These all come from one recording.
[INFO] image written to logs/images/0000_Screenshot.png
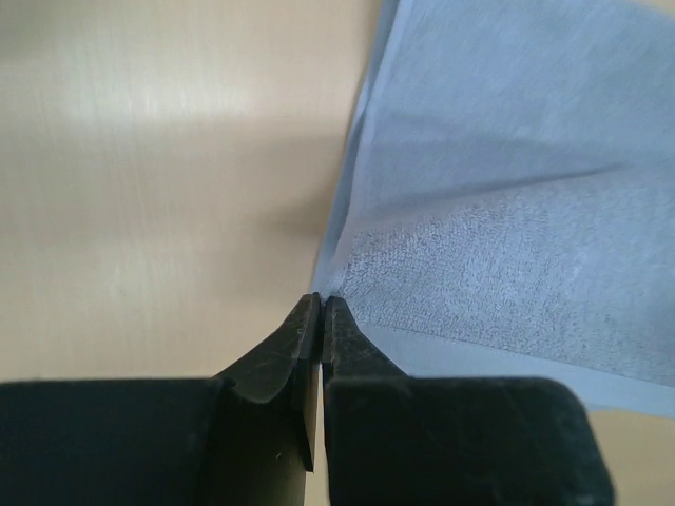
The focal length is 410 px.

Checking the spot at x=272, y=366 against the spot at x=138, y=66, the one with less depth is the spot at x=272, y=366.
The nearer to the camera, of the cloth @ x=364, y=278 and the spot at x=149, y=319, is the cloth @ x=364, y=278.
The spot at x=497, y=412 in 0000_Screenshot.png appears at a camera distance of 1.3 in.
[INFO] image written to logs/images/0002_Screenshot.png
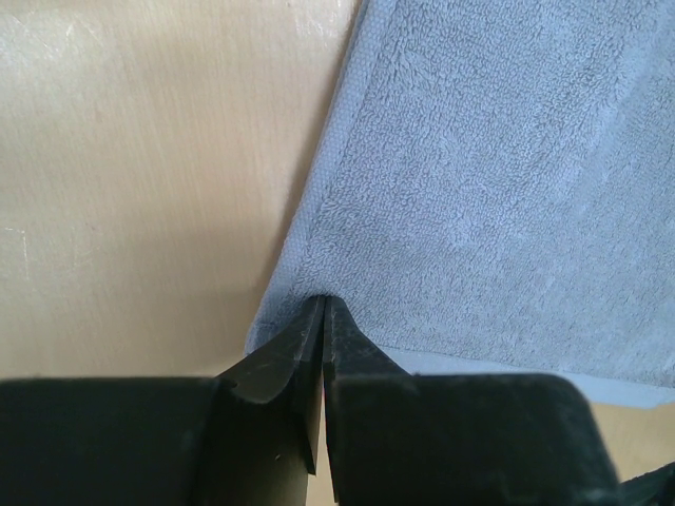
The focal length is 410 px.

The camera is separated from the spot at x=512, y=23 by 4.8 in.
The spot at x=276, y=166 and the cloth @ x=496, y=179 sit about 3.0 in from each other.
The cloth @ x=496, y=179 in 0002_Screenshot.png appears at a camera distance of 5.7 in.
